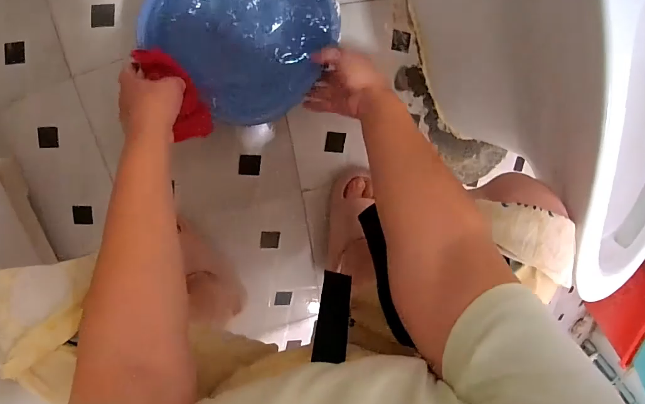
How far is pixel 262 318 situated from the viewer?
0.77m

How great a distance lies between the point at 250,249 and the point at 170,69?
15.42 inches

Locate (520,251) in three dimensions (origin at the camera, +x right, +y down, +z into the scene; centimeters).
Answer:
(18.6, 4.2, 32.1)

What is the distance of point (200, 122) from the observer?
42.7 centimetres

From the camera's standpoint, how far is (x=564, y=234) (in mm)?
311

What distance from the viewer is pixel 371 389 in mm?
226

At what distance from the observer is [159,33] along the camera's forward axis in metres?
0.42

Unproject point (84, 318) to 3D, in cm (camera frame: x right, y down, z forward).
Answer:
(-17.5, 8.9, 24.0)

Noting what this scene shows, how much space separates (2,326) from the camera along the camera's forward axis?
22.0 cm

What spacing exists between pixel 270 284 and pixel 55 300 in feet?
1.70

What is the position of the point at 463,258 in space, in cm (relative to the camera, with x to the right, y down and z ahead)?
(11.5, 4.3, 29.2)

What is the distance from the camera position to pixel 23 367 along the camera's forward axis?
8.70 inches

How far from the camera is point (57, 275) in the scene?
0.26 metres

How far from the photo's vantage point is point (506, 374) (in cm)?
18.7
